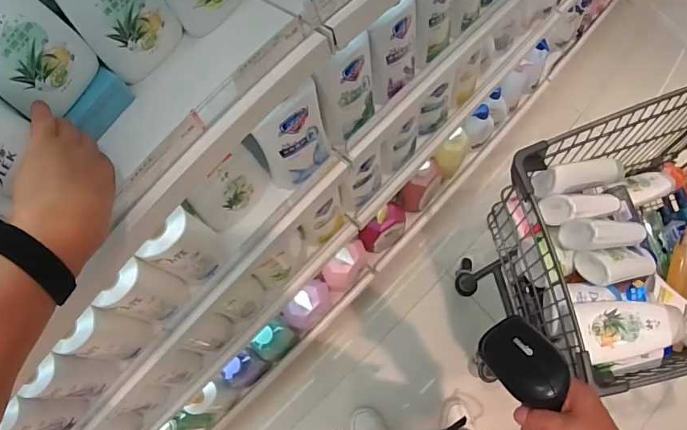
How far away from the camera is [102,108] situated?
437 mm

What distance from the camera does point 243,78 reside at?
445 mm

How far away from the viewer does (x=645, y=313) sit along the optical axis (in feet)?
2.108

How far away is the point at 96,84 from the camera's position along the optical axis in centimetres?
43.1

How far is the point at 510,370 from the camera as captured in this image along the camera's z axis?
439 mm

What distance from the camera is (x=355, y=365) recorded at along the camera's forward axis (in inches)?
52.41

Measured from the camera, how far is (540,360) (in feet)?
1.379

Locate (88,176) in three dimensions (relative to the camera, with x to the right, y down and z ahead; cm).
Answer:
(-18.1, -3.5, 32.6)

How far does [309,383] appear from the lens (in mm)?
1380

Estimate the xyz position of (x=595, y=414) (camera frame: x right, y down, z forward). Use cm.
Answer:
(24.5, 16.1, 39.3)

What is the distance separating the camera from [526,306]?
82.8 cm
